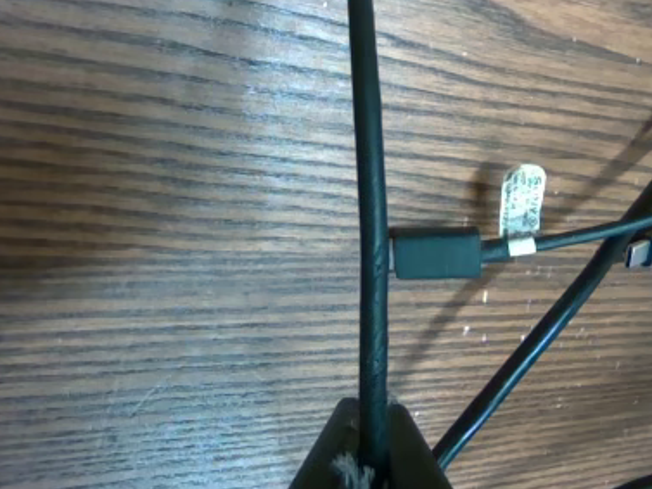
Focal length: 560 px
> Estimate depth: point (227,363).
13.7 centimetres
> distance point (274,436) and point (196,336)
3.4 centimetres
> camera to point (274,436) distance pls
14.5 centimetres
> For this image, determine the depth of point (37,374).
12.6 centimetres
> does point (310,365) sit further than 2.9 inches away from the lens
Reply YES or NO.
YES
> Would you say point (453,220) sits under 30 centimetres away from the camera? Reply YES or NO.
YES
